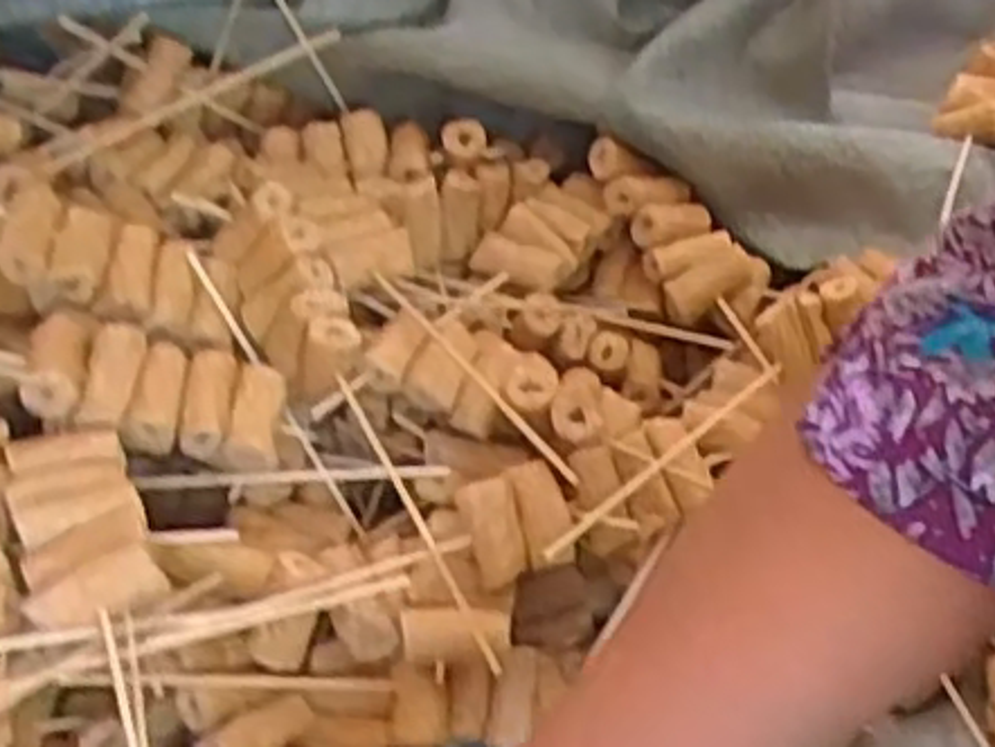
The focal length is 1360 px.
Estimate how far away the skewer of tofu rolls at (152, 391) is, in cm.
49.7
